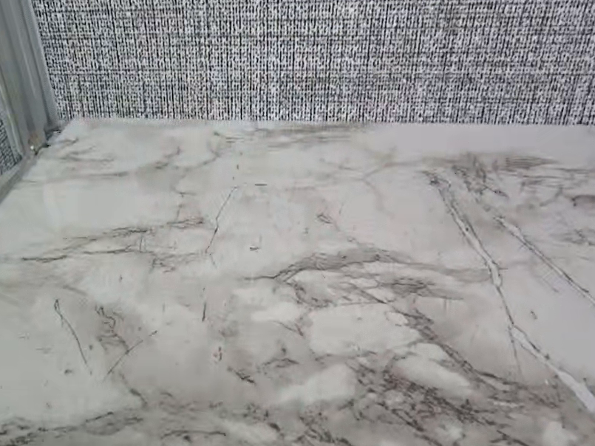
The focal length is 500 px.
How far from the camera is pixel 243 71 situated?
1.609ft

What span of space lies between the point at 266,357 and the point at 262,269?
0.212ft

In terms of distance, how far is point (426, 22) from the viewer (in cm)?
47.5

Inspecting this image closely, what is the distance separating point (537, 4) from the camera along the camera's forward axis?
1.536 feet

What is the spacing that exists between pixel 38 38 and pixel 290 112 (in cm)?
26.5

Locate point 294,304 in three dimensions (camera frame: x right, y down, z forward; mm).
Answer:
(-4, 44, 293)

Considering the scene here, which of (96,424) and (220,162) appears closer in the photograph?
(96,424)

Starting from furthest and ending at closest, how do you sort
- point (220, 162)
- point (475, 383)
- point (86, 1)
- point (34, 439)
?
point (86, 1) → point (220, 162) → point (475, 383) → point (34, 439)

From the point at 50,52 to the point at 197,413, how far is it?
40.4 cm

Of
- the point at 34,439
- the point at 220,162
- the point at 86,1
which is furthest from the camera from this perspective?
the point at 86,1

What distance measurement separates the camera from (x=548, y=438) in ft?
0.788

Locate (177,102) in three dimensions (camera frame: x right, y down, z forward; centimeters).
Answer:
(-12.8, -11.8, 50.2)

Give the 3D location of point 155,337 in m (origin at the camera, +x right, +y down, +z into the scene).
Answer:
(-0.080, 0.059, 0.269)

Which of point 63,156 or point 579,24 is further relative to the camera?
point 579,24

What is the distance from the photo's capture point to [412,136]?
45.7 centimetres

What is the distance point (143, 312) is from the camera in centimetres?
28.2

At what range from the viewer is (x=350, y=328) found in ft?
0.926

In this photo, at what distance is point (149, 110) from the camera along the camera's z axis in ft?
1.657

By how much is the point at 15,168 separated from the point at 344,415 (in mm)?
425

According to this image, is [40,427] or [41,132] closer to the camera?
[40,427]

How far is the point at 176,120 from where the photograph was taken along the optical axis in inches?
18.49

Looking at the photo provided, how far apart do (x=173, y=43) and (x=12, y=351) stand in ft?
1.058

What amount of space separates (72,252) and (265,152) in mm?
183
